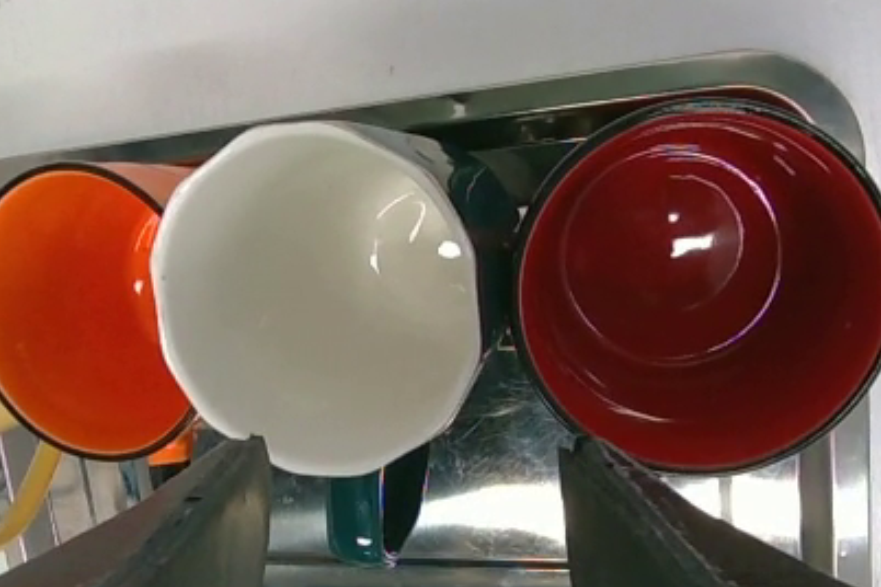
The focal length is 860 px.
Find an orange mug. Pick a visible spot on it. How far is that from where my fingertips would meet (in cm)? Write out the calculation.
Where the fingertips would meet: at (415, 456), depth ≈ 14.9 cm
Orange mug: at (58, 283), depth ≈ 28.5 cm
Forward = object depth − fingertip depth = 28.5 − 14.9 = 13.6 cm
Right of the fingertips ≈ -12.1 cm
Down from the fingertips ≈ -4.2 cm
Total distance = √(forward² + right² + down²) = √(13.6² + (-12.1)² + (-4.2)²) = 18.7 cm
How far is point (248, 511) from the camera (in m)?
0.131
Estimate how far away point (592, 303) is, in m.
0.278
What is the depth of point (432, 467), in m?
0.319
